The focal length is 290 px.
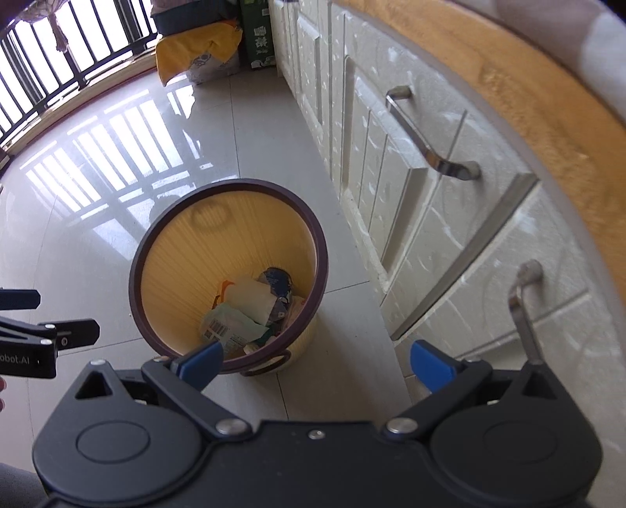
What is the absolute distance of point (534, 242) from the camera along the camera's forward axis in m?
0.121

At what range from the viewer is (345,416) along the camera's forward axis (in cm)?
47.0

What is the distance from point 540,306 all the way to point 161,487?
172 millimetres

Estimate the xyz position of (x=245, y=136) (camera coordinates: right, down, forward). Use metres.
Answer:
(-0.226, -0.408, 0.795)

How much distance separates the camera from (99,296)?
1.925 feet

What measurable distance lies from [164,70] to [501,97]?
1.215 m

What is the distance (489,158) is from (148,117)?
1.268 metres

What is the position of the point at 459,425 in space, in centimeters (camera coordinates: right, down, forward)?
(3.0, 3.3, 5.1)

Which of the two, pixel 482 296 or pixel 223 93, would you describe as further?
pixel 223 93

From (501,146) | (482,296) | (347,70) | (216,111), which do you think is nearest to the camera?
(501,146)

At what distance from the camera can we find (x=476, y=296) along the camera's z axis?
0.192 m

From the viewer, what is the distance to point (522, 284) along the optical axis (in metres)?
0.124

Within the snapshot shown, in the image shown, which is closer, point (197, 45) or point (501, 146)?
point (501, 146)

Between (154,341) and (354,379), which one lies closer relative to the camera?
(154,341)

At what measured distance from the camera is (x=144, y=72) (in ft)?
3.810

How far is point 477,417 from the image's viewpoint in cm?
5.2

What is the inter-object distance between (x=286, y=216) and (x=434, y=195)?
213 mm

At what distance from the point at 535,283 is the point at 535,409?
10.2 centimetres

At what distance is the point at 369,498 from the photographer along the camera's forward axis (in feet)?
0.122

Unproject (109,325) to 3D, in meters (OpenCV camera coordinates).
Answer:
(-0.499, 0.128, 0.552)

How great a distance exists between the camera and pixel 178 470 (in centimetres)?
4.0

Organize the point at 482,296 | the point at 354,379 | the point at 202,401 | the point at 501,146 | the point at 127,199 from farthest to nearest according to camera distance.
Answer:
the point at 127,199 > the point at 354,379 > the point at 482,296 > the point at 501,146 > the point at 202,401

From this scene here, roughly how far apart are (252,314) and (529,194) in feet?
1.425
